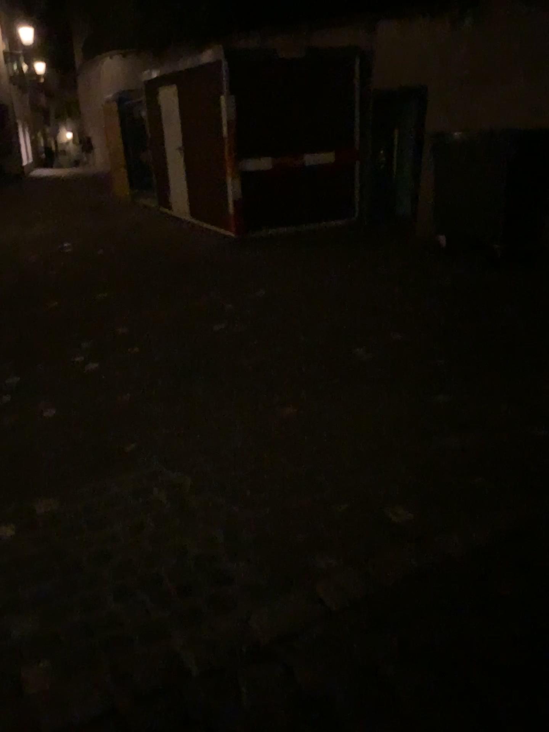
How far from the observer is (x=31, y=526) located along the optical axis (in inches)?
98.4

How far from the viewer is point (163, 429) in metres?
3.34

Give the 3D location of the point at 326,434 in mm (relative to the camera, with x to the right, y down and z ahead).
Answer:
(272, 395, 3170)

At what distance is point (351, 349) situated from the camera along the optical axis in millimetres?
4367

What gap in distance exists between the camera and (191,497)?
2.67 meters

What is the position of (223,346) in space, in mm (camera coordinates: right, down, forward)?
(-379, -90, 4633)

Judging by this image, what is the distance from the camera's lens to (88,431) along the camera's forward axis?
3.36 meters

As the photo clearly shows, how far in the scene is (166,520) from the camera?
8.27 ft

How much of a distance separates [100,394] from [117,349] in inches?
37.1

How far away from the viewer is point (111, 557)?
2301 millimetres

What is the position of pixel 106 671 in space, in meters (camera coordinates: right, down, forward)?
(-0.49, 0.92, 1.80)

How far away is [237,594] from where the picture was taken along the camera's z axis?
209cm

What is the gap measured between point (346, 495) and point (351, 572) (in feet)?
1.62

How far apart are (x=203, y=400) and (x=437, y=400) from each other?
1.36 m

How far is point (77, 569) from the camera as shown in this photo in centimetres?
224
